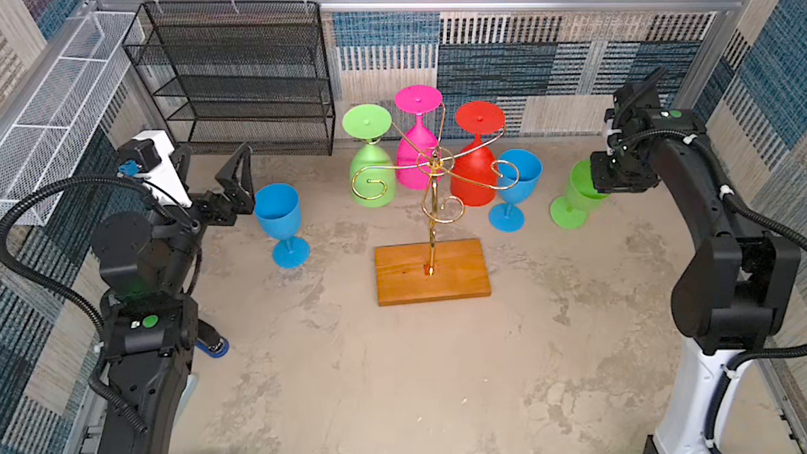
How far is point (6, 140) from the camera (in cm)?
70.2
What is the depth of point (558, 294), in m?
0.973
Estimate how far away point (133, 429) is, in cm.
45.5
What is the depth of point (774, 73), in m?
0.904
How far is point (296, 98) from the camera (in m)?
1.166
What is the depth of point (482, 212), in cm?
108.9
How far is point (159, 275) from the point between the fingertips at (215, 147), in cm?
20.1
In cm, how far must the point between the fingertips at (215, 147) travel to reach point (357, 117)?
22.0
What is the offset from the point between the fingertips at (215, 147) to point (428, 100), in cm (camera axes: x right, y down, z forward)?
28.9, -8.6, 13.3
